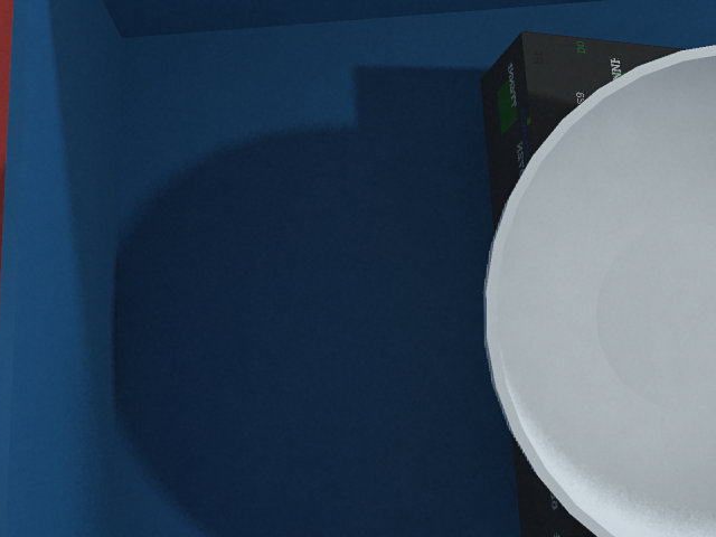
the spot at <93, 78> z-depth (centimeters): 44.8
the spot at <28, 50> or the spot at <244, 430> in front: spot at <28, 50>
range to the spot at <496, 184> (centimeters): 43.1
distant one of the spot at <90, 495>, the spot at <152, 217>: spot at <152, 217>
depth to the spot at <1, 58> (centimeters): 50.4
measured distance the spot at <90, 495> to the spot at <28, 50> (centimeters): 15.5
